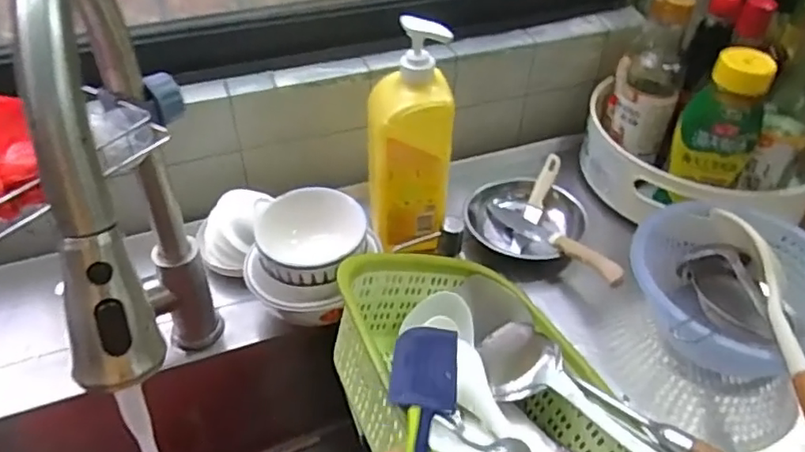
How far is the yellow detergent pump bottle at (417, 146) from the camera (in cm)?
65.7
